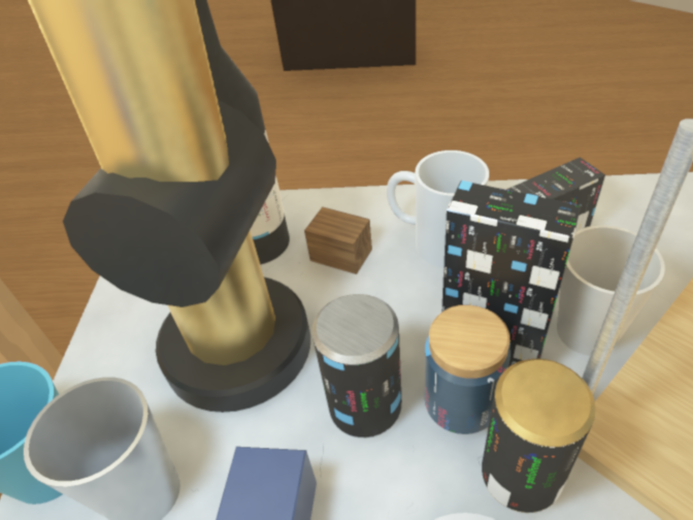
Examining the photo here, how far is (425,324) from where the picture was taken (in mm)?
570

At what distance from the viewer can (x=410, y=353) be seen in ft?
1.796

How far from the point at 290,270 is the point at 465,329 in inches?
10.26

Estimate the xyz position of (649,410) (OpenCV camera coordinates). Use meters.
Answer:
(0.259, 0.128, 0.464)

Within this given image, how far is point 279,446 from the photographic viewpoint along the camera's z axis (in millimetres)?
495

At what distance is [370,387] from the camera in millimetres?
431

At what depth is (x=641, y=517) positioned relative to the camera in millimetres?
421

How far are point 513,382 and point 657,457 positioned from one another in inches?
6.52

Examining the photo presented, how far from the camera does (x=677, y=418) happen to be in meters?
0.456

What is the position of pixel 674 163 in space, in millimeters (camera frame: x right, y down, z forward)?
(153, -45, 252)

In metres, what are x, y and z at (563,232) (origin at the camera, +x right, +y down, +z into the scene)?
(0.153, -0.019, 0.387)

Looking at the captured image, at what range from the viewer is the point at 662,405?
18.31 inches

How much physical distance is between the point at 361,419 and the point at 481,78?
226.3cm

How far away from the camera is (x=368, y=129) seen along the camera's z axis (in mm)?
2239

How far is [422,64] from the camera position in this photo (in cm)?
257.5

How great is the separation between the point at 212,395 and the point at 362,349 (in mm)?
165
